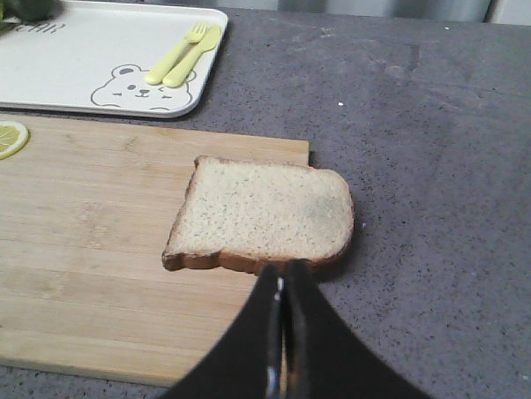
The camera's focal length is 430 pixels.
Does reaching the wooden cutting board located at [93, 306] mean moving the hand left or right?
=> left
